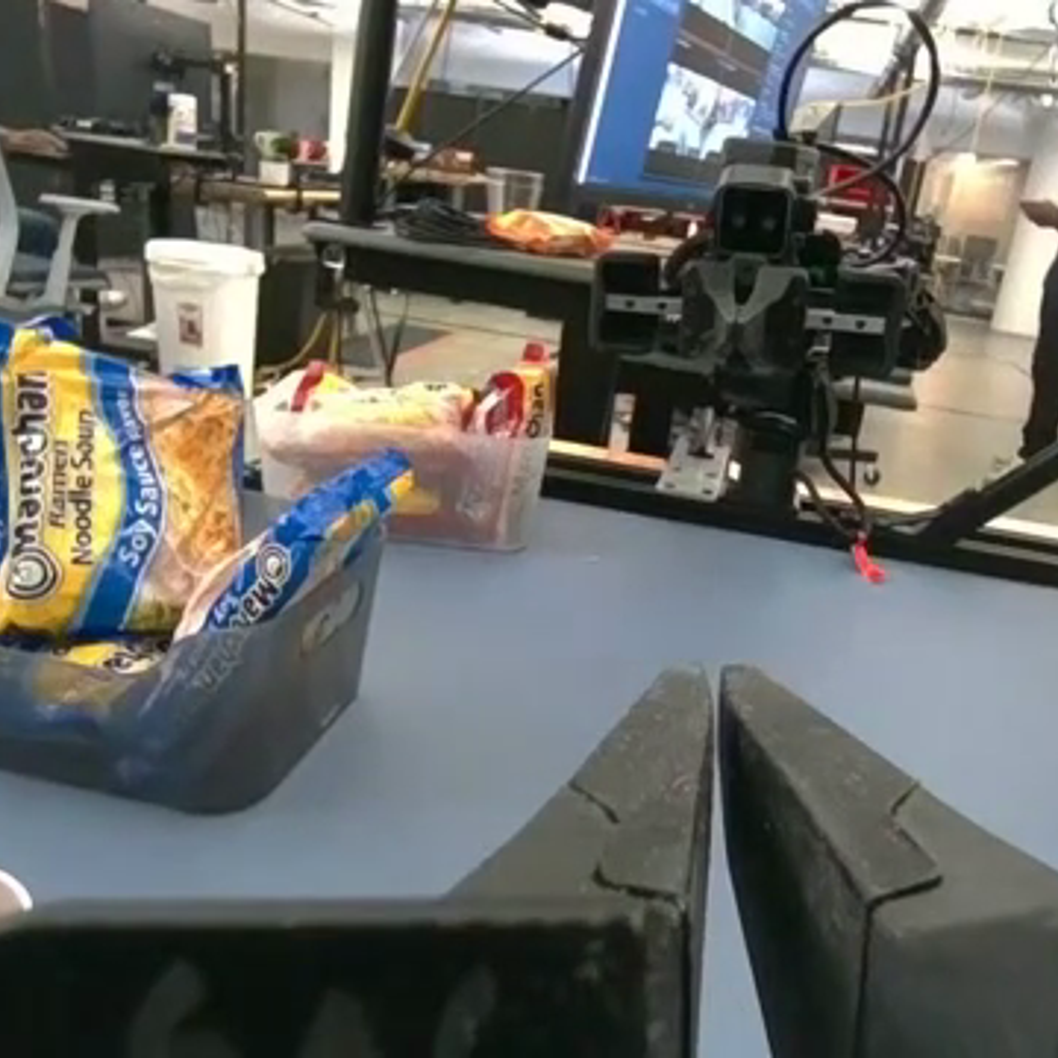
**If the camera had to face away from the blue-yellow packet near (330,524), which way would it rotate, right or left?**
Right.

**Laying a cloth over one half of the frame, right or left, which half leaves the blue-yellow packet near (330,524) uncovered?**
Right.

